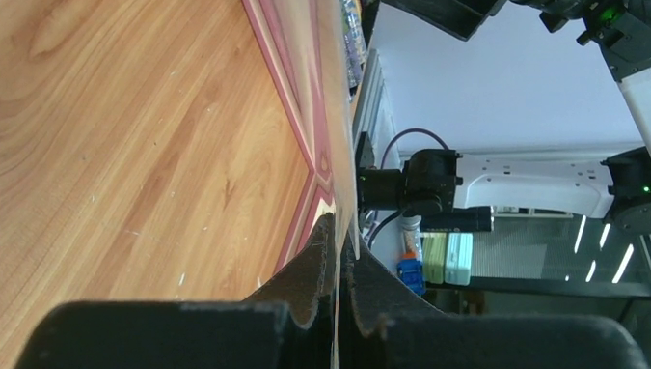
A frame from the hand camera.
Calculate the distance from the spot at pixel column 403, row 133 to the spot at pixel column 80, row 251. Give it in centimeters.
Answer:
72.5 cm
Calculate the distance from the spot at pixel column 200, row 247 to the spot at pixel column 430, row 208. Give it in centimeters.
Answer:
37.9 cm
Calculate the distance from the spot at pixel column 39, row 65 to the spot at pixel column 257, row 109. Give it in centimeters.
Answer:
18.9 cm
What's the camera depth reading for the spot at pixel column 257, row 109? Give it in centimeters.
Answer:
35.8 cm
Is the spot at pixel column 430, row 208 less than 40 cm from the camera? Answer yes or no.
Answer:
no
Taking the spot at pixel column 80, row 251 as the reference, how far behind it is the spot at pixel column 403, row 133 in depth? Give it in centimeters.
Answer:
65.6 cm
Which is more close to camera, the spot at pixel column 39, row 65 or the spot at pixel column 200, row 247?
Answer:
the spot at pixel column 39, row 65
